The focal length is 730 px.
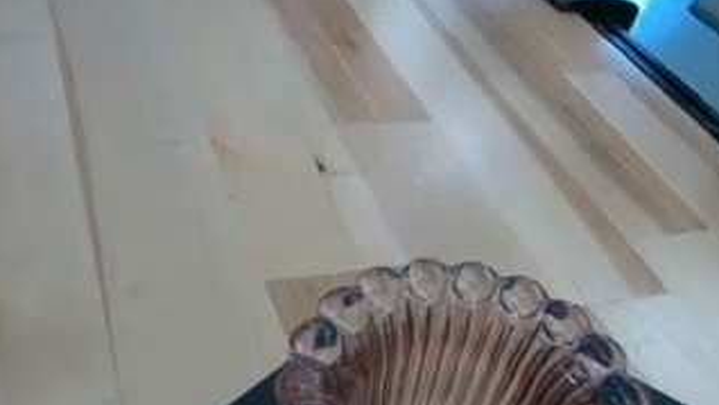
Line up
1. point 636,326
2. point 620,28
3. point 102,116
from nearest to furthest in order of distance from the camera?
1. point 636,326
2. point 102,116
3. point 620,28

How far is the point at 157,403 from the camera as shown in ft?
0.58

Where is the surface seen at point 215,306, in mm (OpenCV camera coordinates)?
(-40, 29, 204)

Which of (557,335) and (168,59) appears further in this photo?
(168,59)

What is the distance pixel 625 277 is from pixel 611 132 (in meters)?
0.10

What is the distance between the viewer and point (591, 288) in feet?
0.80

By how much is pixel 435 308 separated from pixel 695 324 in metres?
0.18

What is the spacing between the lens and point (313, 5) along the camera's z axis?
0.36 meters

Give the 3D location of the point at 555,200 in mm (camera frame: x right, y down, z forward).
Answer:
(75, -1, 279)

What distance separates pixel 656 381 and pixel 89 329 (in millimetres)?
164

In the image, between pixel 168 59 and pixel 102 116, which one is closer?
pixel 102 116

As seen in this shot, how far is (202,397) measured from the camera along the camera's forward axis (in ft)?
0.59

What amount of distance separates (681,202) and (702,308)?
64mm

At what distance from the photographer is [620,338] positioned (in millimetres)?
228

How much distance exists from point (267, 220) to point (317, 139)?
52 mm

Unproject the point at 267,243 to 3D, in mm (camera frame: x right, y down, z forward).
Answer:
(-28, 13, 228)

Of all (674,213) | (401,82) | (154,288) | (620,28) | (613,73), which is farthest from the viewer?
(620,28)

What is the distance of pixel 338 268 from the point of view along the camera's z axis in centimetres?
22.6

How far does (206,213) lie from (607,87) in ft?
0.74

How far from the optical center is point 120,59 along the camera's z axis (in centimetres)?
29.0

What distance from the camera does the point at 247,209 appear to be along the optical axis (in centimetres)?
23.8

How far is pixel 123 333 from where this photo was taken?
190 millimetres

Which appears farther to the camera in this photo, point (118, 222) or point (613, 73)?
point (613, 73)
